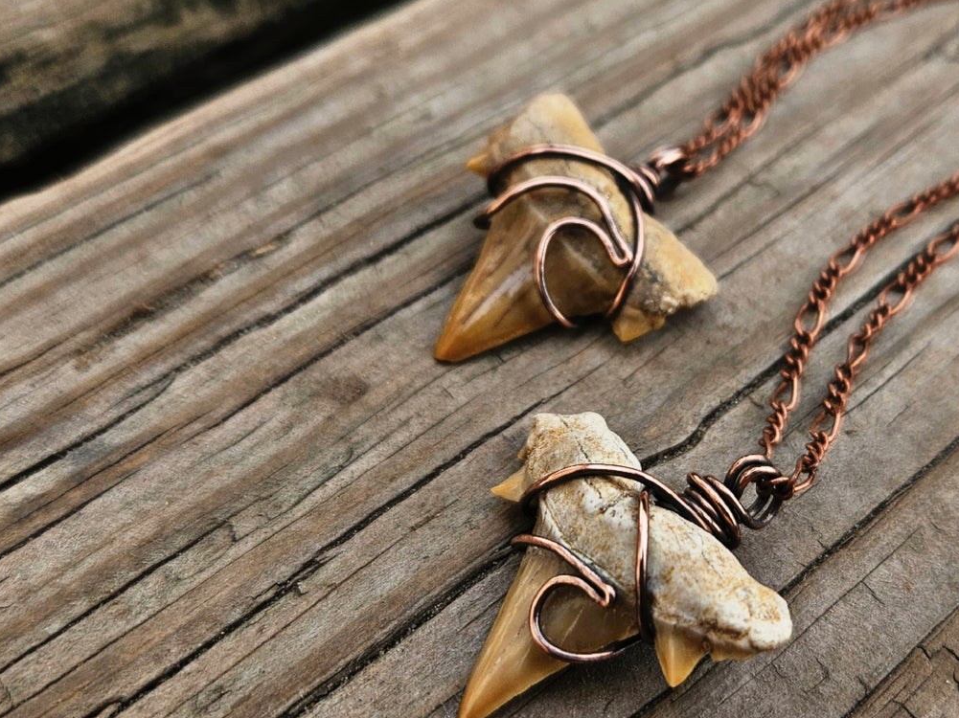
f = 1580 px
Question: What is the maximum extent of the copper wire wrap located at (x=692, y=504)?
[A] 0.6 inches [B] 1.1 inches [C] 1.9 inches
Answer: B

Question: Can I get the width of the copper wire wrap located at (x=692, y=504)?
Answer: 0.7 inches.

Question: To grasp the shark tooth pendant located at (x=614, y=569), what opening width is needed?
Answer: 1.0 inches.

